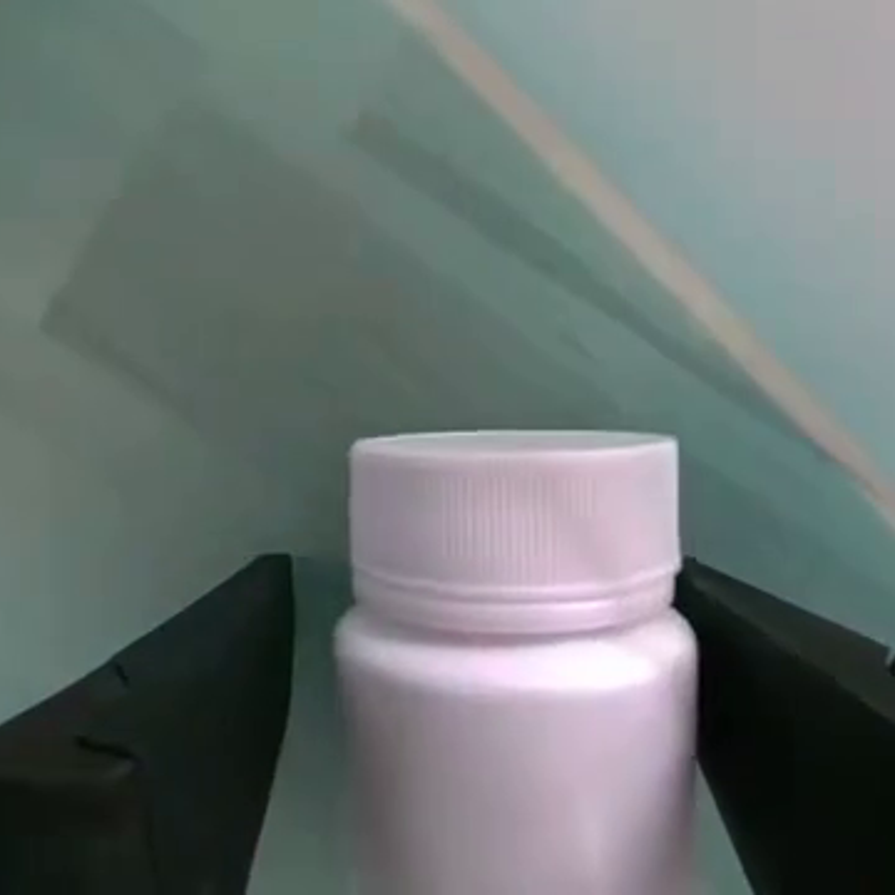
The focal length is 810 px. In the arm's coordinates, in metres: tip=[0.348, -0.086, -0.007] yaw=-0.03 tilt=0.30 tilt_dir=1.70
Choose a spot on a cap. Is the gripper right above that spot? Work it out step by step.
Cap: pixel (515, 523)
Where the gripper would land: (490, 585)
Gap right in the image ≈ 0.002 m
Gap up in the image ≈ 0.013 m
Image right, in the arm's axes = (cos(yaw), sin(yaw)) = (cos(-0.03), sin(-0.03)) = (1.000, -0.030)
Image up, in the arm's axes = (-sin(yaw), cos(yaw)) = (0.030, 1.000)
Move = gap right · image right + gap up · image up = 0.002 · (1.000, -0.030) + 0.013 · (0.030, 1.000) = (0.002, 0.013) m
Target = tip + move = (0.348, -0.086) + (0.002, 0.013) = (0.350, -0.073) m
Distance to move = √(0.002² + 0.013²) = 0.013 m
Lined up (within 0.02 m)? 0.013 < 0.02, so yes
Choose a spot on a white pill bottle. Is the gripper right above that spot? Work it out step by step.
White pill bottle: pixel (515, 672)
Where the gripper would land: (490, 585)
Gap right in the image ≈ 0.001 m
Gap up in the image ≈ -0.001 m
Image right, in the arm's axes = (cos(yaw), sin(yaw)) = (cos(-0.03), sin(-0.03)) = (1.000, -0.030)
Image up, in the arm's axes = (-sin(yaw), cos(yaw)) = (0.030, 1.000)
Move = gap right · image right + gap up · image up = 0.001 · (1.000, -0.030) + (-0.001) · (0.030, 1.000) = (0.001, -0.001) m
Target = tip + move = (0.348, -0.086) + (0.001, -0.001) = (0.349, -0.087) m
Distance to move = √(0.001² + (-0.001)²) = 0.001 m
Lined up (within 0.02 m)? 0.001 < 0.02, so yes
